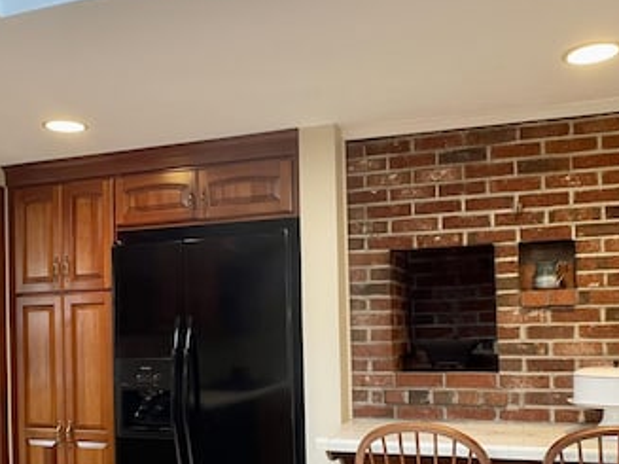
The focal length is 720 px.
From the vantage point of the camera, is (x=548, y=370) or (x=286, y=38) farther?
(x=548, y=370)

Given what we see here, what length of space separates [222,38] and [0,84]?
0.80m

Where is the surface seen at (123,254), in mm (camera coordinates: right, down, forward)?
(-821, 101, 3127)

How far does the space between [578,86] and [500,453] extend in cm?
127

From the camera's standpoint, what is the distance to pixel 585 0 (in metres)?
1.83

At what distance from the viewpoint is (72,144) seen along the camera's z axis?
10.1ft

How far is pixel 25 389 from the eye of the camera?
132 inches

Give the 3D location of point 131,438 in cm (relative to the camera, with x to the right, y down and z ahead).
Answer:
(-77, 89, 303)

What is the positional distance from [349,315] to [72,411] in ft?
4.55

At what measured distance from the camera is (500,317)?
285 centimetres

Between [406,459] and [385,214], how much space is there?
980mm

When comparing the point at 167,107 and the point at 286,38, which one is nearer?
the point at 286,38

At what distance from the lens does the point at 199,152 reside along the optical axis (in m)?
3.11

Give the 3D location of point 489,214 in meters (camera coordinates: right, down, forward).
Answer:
(0.70, -0.06, 2.87)

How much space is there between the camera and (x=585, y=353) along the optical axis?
273 centimetres

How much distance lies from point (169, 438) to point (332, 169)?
1.31 metres

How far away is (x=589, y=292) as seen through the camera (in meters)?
2.75

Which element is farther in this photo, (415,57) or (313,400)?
(313,400)

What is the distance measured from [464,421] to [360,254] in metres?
0.78

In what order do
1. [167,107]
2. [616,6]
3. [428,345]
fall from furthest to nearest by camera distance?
[428,345]
[167,107]
[616,6]

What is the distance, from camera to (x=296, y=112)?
274cm

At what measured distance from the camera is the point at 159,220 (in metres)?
3.19

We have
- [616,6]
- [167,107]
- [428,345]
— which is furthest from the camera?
[428,345]
